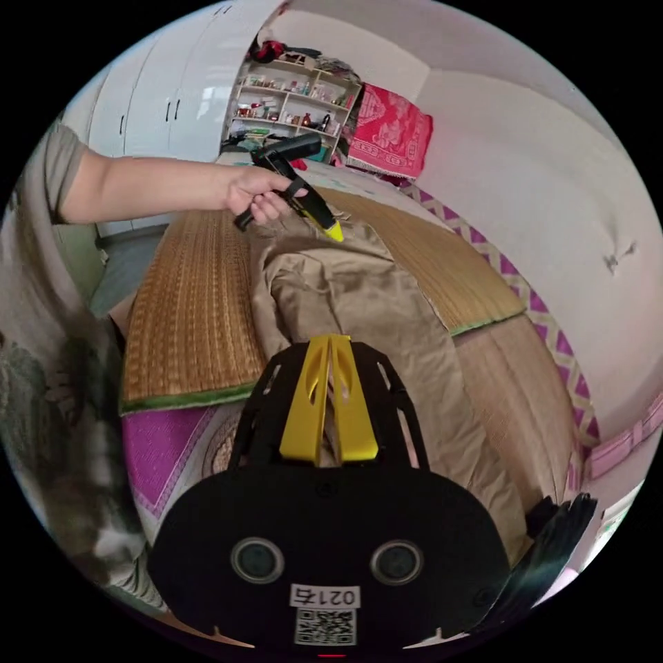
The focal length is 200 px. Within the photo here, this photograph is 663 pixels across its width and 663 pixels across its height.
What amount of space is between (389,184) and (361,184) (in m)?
1.110

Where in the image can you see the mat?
[193,304]

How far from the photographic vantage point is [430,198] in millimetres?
2202

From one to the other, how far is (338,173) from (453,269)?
1803 mm

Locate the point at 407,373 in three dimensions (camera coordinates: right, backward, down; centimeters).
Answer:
(17.6, -45.4, 8.1)

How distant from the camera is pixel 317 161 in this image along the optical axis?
2.065 meters

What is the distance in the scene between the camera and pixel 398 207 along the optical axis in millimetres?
1548

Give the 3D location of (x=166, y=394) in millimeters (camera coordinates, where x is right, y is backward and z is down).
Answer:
(-281, -252, 91)

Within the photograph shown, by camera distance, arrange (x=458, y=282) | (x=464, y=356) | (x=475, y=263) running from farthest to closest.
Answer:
(x=475, y=263)
(x=458, y=282)
(x=464, y=356)

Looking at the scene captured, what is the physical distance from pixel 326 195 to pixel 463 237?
6.288 feet

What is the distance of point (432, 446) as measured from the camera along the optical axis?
0.381 m

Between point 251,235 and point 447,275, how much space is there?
99.2 cm

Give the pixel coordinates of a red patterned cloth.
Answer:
[390,131]

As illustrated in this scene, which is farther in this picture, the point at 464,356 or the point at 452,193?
the point at 452,193

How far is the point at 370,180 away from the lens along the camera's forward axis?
2103 mm

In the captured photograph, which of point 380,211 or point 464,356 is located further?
point 380,211

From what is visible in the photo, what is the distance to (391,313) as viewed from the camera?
0.510m

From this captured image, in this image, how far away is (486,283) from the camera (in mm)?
1242

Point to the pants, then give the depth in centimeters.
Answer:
[373,318], 49.2 centimeters

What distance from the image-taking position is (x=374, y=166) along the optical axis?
208.5 centimetres
